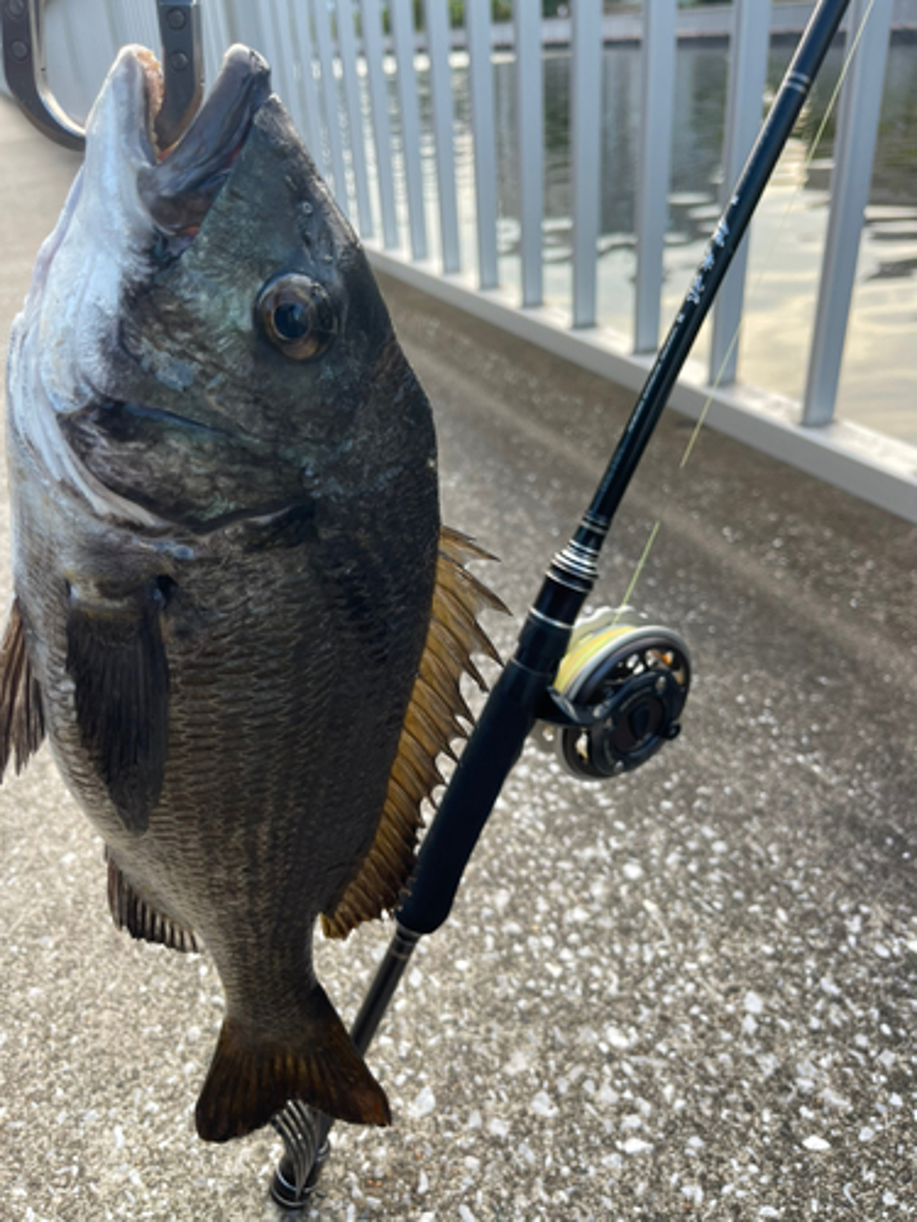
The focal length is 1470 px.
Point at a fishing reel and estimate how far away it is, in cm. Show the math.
Location: (615, 695)
Opposite edges: (573, 773), (654, 626)
Apparent span = √((654 − 573)² + (773 − 626)²) = 168 px
Physical span ≈ 7.3 cm
Depth = focal length × physical span / apparent span = 1470 × 7.3 / 168 = 63.9 cm
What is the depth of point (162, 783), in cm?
47.6
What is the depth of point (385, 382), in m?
0.47
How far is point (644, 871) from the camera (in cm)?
85.5
